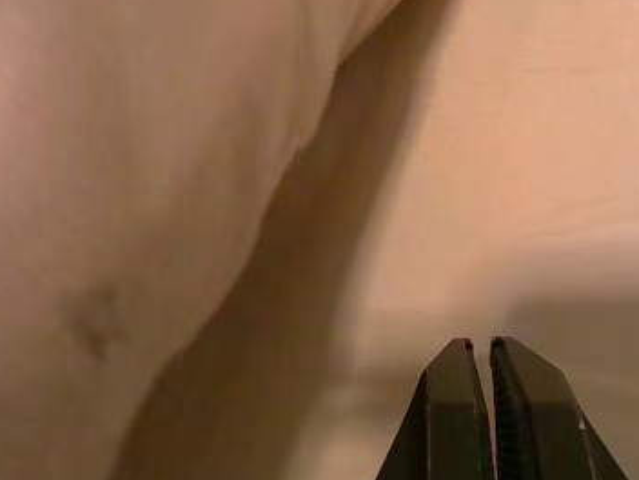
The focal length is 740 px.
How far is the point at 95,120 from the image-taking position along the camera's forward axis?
0.306 feet

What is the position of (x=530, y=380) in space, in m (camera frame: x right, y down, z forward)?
(0.026, 0.017, 0.087)

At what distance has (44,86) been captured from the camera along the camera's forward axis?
0.089 meters

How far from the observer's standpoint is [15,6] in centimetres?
8.3

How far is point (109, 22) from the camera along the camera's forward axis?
3.75 inches

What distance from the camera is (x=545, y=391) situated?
0.280 feet

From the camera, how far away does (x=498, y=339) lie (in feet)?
0.328

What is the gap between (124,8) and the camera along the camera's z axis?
97 mm

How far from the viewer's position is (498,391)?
0.091 metres

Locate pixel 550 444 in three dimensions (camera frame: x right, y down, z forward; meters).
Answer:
(0.025, 0.022, 0.076)

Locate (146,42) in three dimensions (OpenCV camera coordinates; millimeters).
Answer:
(-22, -25, 100)

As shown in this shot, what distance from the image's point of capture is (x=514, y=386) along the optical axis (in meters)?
0.086
